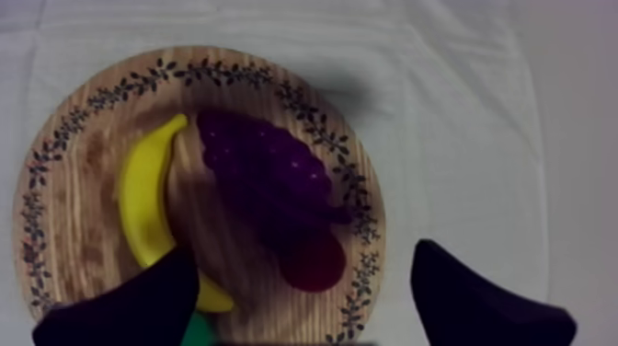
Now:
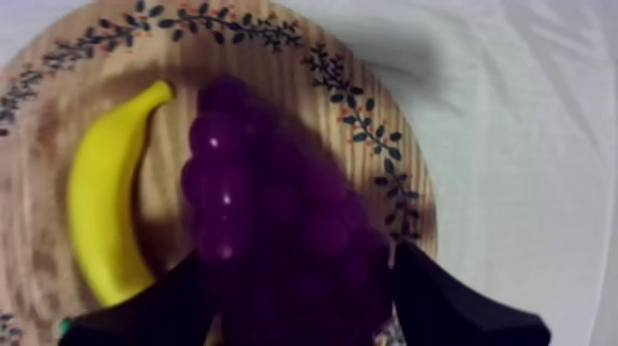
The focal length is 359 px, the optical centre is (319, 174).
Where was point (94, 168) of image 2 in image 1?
[140, 174]
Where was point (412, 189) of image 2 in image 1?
[360, 173]
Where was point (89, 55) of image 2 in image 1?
[124, 98]
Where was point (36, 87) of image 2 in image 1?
[83, 123]
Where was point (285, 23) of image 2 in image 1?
[261, 68]
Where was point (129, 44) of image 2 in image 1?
[153, 89]
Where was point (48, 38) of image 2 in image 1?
[91, 86]
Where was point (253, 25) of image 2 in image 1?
[239, 71]
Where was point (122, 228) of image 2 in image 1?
[161, 214]
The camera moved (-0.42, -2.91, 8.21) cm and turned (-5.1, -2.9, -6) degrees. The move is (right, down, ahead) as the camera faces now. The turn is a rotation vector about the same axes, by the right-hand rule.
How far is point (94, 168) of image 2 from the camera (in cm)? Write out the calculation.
In image 1: (140, 174)
Lens distortion: too large to triangulate
Depth ≈ 14.0 cm
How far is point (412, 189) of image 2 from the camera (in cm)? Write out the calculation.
In image 1: (360, 173)
Lens distortion: small
Corrected for the turn = (360, 173) rotated by (5.1, 2.9, 6) degrees = (380, 146)
Parallax in y = 146 - 189 = -43 px
Pixels from centre = 146 - 174 = -28 px
Depth = (focal length × move down - pixels from centre × move ahead) / parallax = (359 × (-2.91) - (-28) × 8.21) / (-43) = (-1044.69 - (-229.88)) / (-43) = -814.81 / (-43) = 18.9 cm
